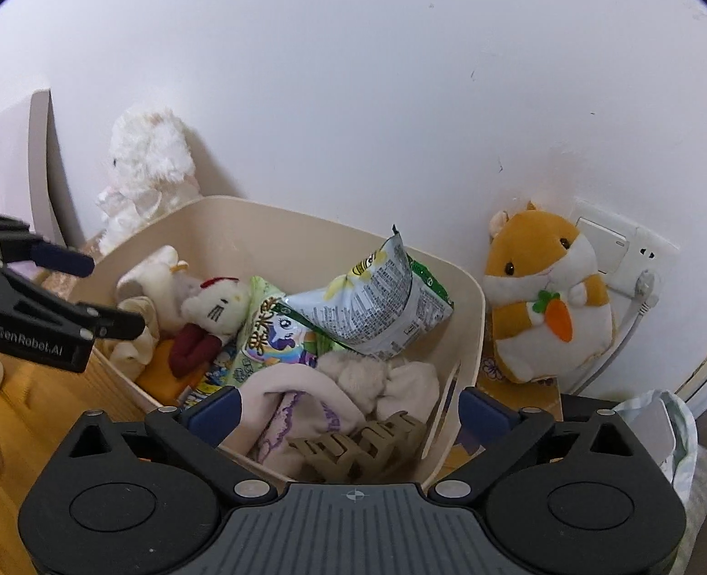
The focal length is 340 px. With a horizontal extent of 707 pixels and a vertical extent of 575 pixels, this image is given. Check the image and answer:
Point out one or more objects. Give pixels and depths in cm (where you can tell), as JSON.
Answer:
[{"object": "green snack bag", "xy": [275, 337]}, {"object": "white rabbit plush", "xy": [147, 159], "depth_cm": 28.7}, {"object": "orange hamster plush", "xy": [544, 301], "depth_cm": 25.6}, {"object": "plastic bag", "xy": [663, 428]}, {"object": "wooden table", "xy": [38, 401]}, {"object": "red bow", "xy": [210, 282], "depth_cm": 29.2}]

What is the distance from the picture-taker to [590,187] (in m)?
0.27

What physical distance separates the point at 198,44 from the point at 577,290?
44.7cm

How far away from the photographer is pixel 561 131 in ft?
0.82

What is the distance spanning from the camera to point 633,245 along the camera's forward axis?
0.28 metres

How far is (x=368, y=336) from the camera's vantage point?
0.21 metres

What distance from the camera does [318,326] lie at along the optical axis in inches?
8.55

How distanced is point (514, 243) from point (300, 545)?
0.28 metres

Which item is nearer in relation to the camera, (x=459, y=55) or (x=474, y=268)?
(x=459, y=55)

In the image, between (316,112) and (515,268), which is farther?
(316,112)

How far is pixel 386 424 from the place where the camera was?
19.8 centimetres

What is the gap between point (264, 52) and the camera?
0.28 m

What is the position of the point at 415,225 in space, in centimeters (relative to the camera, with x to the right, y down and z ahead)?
(6.4, -6.4, 35.2)

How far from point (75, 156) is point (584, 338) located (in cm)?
74.3

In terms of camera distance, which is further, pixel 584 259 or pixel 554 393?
pixel 554 393

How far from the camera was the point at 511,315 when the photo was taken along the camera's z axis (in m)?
0.28

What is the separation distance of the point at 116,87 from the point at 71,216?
0.986 ft

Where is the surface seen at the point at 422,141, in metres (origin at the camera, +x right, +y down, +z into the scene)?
(0.064, -0.136, 0.301)
